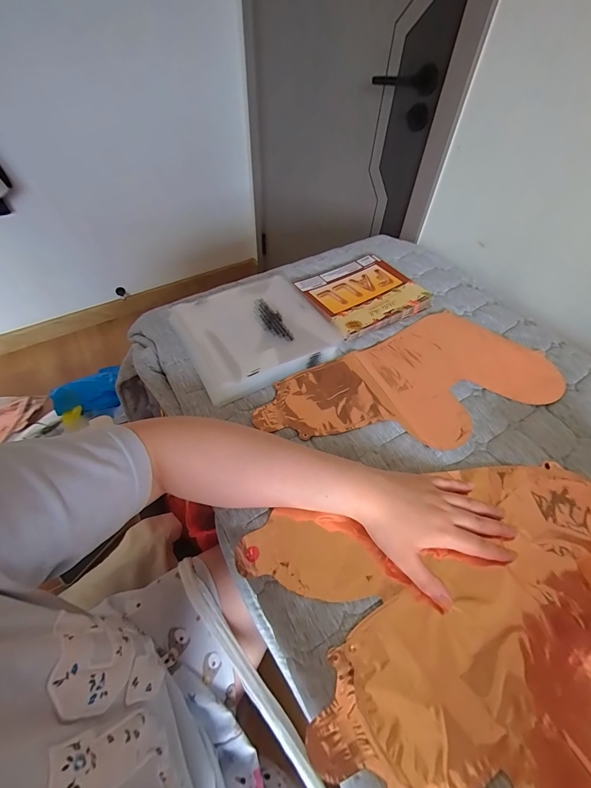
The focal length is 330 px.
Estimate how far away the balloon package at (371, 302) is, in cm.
60.3
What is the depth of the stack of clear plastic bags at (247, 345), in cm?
52.8
